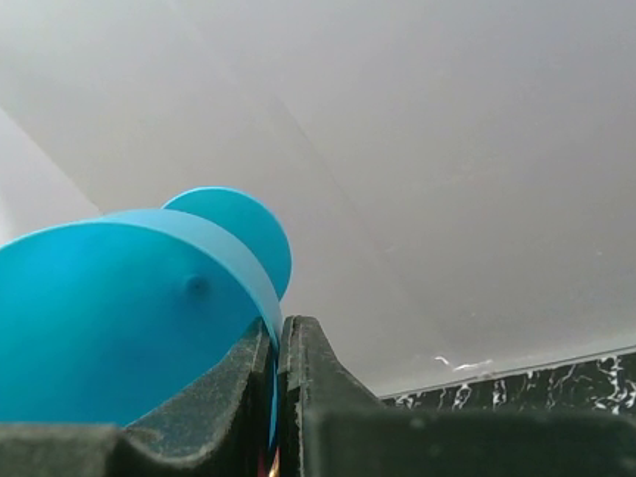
Camera-to-surface at x=106, y=393 range? [mm] A rough figure will do. Return JSON.

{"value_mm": 146}

Guess how far the surface at x=592, y=164 is from the lens. [mm] A rough figure will do. Return JSON.

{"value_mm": 627}

Which is further off, the surface at x=133, y=340 or the surface at x=389, y=152? Return JSON.

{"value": "surface at x=389, y=152"}

Say the depth of the surface at x=633, y=289. [mm] A rough figure will do. Return JSON.

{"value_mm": 688}

